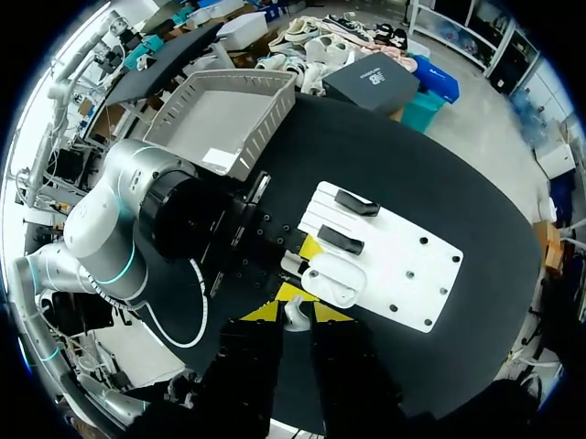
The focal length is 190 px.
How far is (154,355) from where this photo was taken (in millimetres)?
1107

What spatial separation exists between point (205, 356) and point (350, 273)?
1.298ft

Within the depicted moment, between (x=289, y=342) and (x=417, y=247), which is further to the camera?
(x=289, y=342)

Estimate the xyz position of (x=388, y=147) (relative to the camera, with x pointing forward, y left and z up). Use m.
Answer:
(0.309, -0.171, 0.154)

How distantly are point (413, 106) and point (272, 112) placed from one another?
0.976m

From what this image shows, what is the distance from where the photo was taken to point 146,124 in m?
1.553

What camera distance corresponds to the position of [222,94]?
0.404 meters

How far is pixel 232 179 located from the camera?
35.7cm

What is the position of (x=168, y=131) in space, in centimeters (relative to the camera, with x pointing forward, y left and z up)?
(40.0, 35.7, 27.6)

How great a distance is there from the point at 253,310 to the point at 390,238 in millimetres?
265

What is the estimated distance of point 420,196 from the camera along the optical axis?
11.36 inches

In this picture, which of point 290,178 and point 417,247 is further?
point 290,178

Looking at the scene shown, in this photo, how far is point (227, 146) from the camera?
373 mm

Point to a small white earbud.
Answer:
(295, 316)

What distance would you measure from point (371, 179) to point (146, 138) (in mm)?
545

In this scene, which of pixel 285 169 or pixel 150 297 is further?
pixel 150 297

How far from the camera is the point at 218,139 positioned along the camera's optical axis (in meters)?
0.381

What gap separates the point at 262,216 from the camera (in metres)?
0.172
